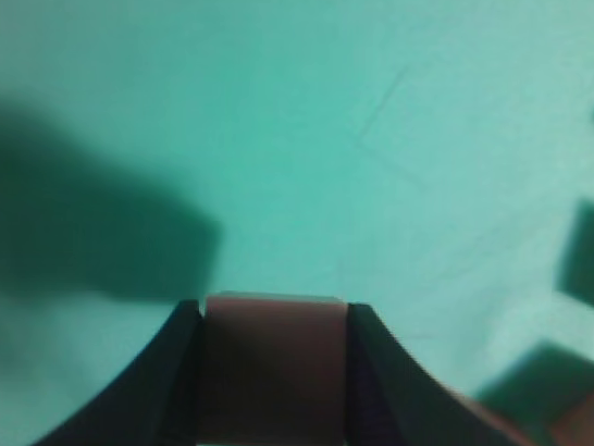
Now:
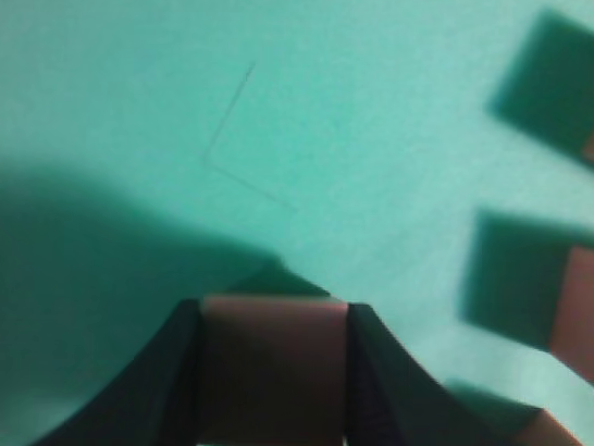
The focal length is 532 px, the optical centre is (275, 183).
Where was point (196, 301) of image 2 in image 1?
on the gripper
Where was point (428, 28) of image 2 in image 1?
[550, 47]
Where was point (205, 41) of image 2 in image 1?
[364, 46]
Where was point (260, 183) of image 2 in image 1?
[398, 163]
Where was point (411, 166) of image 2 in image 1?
[526, 159]
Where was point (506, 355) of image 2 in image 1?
[593, 322]
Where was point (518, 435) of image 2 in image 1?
out of view
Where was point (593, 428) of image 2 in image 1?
out of view
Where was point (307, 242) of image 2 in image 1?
[433, 214]
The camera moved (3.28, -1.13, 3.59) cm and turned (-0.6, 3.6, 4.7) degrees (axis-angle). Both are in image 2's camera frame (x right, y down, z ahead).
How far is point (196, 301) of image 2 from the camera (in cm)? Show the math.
Match in image 1: it moves with the camera, so can't triangulate
Depth by eye ~ 11.5 cm
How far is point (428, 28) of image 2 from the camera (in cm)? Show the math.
Match in image 1: (550, 47)
Lens distortion: small
Corrected for the turn = (550, 47) rotated by (0.6, -3.6, -4.7) degrees = (498, 25)
Disparity in x = 498 - 428 = 70 px
Pixels from centre = 498 - 275 = 223 px
Depth = (focal length * move right - pixels from centre * move ahead) / disparity = (532 * 3.28 - 223 * 3.59) / 70 = (1744.96 - 800.57) / 70 = 944.39 / 70 = 13.5 cm
